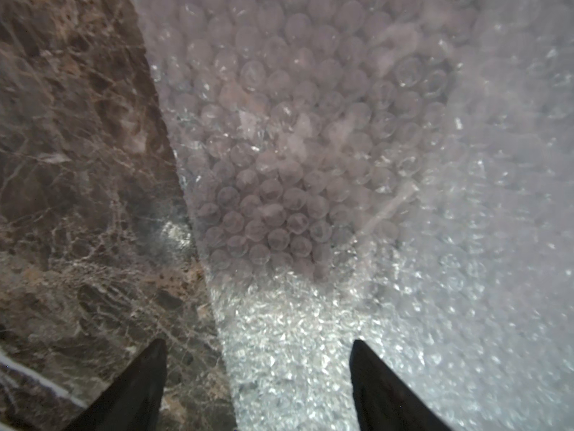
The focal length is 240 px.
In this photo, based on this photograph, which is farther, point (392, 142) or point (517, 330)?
point (517, 330)

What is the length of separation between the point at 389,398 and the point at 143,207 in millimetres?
111

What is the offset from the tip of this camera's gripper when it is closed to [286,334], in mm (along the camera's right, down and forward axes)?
(11, 8, 32)

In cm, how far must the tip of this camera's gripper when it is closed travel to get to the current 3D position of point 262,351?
3.7

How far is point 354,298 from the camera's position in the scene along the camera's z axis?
125mm

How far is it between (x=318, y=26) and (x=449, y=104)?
0.061 meters

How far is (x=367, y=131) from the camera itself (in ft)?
0.346

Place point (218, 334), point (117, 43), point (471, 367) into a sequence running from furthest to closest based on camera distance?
point (471, 367) > point (218, 334) > point (117, 43)

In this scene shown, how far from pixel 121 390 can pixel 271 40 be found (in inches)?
4.70

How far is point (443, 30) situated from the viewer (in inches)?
3.94

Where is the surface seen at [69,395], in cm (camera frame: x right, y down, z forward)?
(-12.2, 9.5, 12.1)

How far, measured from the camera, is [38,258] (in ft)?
0.328

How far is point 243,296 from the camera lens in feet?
0.386

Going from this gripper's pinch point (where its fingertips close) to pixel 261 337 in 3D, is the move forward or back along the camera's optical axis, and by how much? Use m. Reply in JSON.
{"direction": "forward", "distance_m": 0.030}

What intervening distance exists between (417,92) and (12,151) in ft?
0.558

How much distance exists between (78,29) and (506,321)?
0.230 metres

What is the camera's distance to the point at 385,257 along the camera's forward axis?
0.121 meters

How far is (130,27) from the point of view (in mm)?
84

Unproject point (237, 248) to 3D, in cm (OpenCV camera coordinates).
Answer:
(-2.4, 1.4, 11.1)

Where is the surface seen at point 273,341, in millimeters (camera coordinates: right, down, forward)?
(-8, 62, 126)

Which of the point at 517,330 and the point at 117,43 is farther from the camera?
the point at 517,330

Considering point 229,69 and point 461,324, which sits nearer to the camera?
point 229,69

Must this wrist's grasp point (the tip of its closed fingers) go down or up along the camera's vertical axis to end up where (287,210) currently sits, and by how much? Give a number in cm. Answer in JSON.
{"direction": "up", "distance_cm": 5.2}

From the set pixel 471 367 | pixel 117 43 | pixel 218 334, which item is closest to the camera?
pixel 117 43

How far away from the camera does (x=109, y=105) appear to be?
8.9 cm

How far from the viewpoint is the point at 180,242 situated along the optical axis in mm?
107

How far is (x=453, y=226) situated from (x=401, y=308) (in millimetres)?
44
